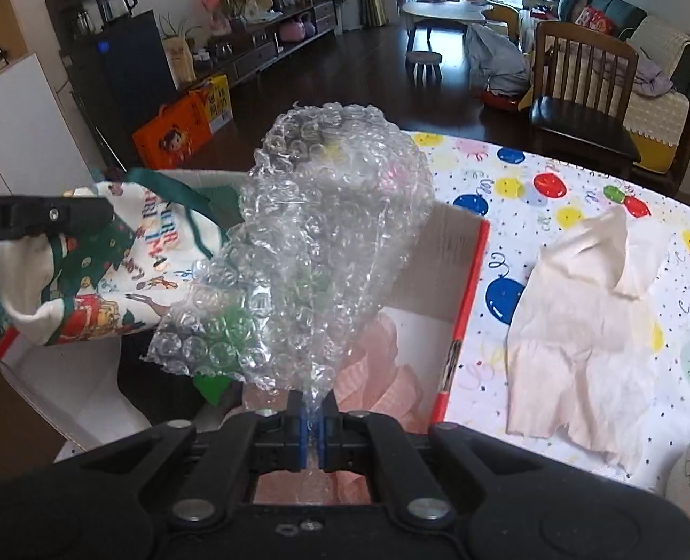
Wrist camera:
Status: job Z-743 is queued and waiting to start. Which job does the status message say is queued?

Z-743

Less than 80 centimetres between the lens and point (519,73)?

no

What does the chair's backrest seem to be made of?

It seems to be made of wood.

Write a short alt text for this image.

A gripper lifts packing material above an open box in a home.

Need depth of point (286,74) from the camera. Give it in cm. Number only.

288.3

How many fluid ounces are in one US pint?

There are 16 US fluid ounces in one US pint.

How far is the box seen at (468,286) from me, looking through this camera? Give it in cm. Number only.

20.7

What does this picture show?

A black gripper holds a piece of clear bubble wrap over an open box on a table with a balloon-patterned cover, with a home interior in the background.

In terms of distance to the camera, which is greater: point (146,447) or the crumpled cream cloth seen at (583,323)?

crumpled cream cloth seen at (583,323)

